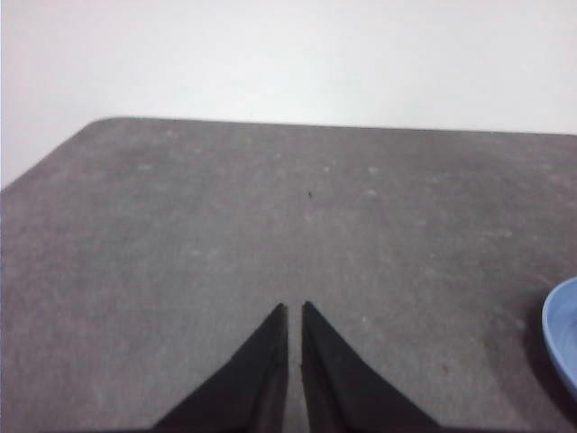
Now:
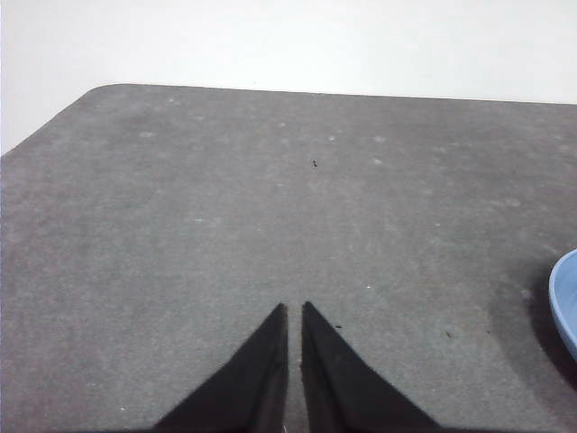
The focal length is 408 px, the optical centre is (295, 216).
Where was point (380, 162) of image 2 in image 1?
[374, 193]
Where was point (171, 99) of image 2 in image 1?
[169, 132]
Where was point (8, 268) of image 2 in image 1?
[5, 304]
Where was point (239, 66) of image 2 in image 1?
[236, 99]
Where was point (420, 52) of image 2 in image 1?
[411, 86]
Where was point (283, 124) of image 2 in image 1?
[279, 155]
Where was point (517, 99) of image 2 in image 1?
[506, 129]
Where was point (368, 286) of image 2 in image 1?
[364, 318]
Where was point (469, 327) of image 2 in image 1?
[465, 360]
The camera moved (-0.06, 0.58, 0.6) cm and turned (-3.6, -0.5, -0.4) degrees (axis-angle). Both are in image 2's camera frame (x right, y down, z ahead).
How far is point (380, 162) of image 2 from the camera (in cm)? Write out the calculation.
Match in image 1: (374, 193)
Lens distortion: small
Corrected for the turn = (374, 193) rotated by (3.6, 0.5, 0.4) degrees = (378, 168)
Disparity in y = 168 - 162 = 6 px, too small to triangulate
Estimated depth ~ 49.7 cm
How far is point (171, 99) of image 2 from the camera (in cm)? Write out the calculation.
Match in image 1: (169, 132)
Lens distortion: small
Corrected for the turn = (169, 132) rotated by (3.6, 0.5, 0.4) degrees = (172, 104)
Disparity in y = 104 - 99 = 5 px, too small to triangulate
Estimated depth ~ 65.0 cm
